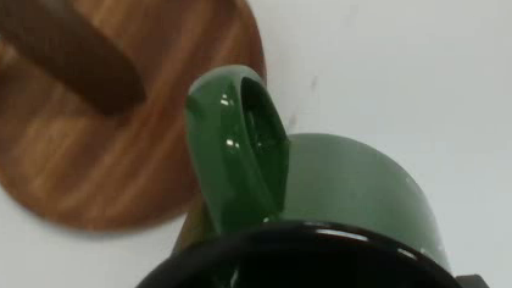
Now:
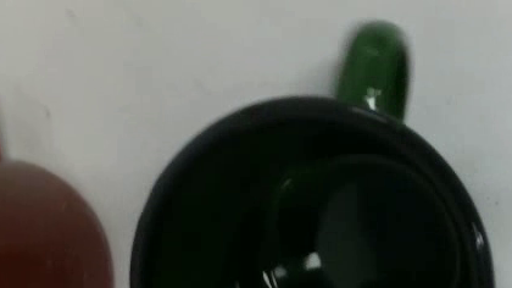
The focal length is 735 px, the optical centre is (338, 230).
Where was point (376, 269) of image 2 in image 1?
out of view
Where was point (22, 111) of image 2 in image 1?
out of view
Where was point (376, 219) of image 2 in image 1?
out of view
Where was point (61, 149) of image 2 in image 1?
out of view
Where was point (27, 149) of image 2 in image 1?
out of view
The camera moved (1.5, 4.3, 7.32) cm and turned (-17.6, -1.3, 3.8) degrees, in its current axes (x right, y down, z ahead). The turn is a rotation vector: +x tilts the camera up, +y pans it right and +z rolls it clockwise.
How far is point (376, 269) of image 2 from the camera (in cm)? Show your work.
Same point in image 1: out of view, so can't triangulate
Estimated depth ≈ 24.7 cm
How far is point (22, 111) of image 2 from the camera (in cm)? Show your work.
Same point in image 1: out of view, so can't triangulate
Estimated depth ≈ 26.9 cm
